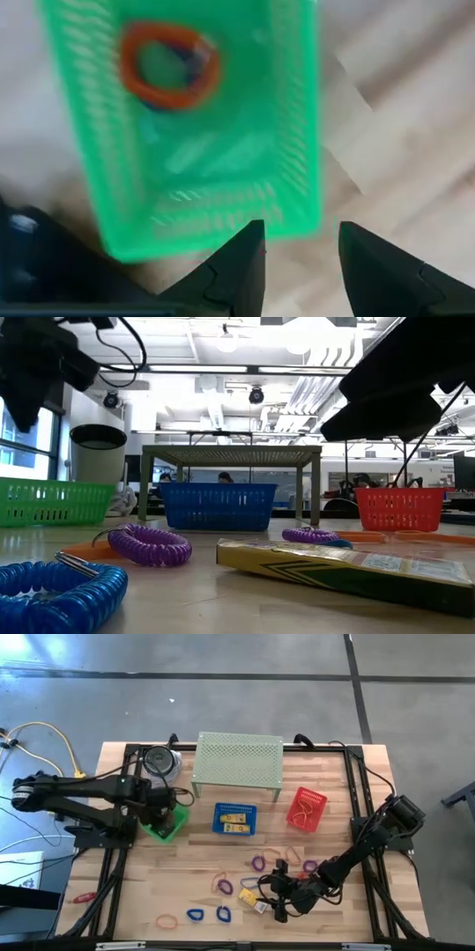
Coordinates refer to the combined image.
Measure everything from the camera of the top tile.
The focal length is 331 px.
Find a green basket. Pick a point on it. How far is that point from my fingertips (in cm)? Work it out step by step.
Where the fingertips would meet: pixel (300, 238), depth ≈ 11.0 cm
Green basket: pixel (197, 127), depth ≈ 20.8 cm
Ahead = object depth − fingertip depth = 20.8 − 11.0 = 9.8 cm
Right of the fingertips ≈ -5.6 cm
Down from the fingertips ≈ -5.2 cm
Distance = √(ahead² + right² + down²) = √(9.8² + (-5.6)² + (-5.2)²) = 12.4 cm
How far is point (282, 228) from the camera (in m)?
0.181
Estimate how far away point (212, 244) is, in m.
0.178
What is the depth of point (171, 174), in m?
0.216
